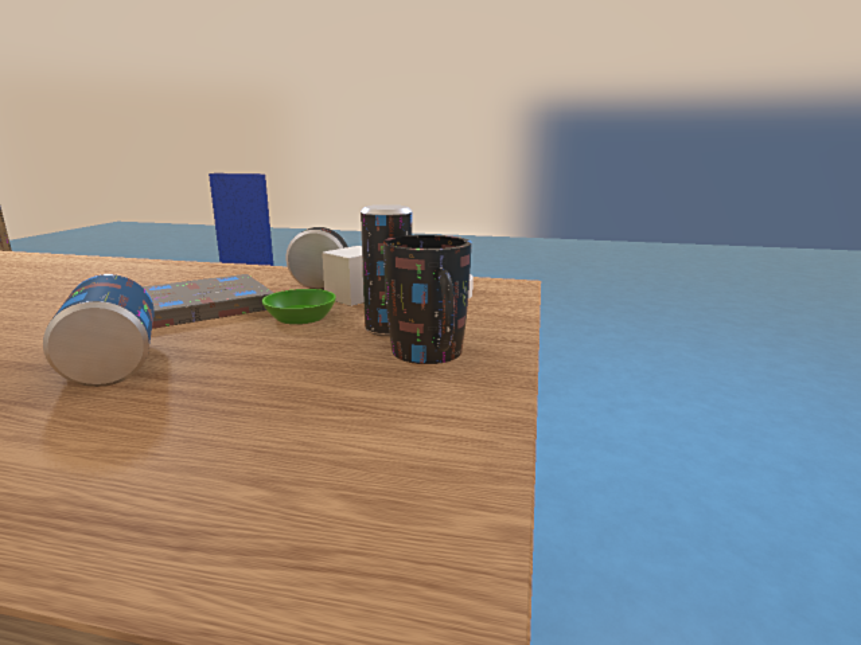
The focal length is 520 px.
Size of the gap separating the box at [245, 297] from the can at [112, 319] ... 35 mm
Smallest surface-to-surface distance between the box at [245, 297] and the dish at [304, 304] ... 7 mm
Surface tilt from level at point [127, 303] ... 40 degrees
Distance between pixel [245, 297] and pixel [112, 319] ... 207 mm
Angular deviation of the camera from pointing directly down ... 71 degrees
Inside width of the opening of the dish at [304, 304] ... 80 mm
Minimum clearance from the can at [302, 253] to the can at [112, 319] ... 218 mm
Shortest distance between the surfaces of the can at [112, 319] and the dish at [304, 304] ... 111 mm
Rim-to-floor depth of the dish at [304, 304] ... 17 mm
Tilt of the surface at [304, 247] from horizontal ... 90 degrees
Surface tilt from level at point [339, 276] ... 90 degrees
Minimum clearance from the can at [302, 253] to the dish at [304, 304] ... 75 mm
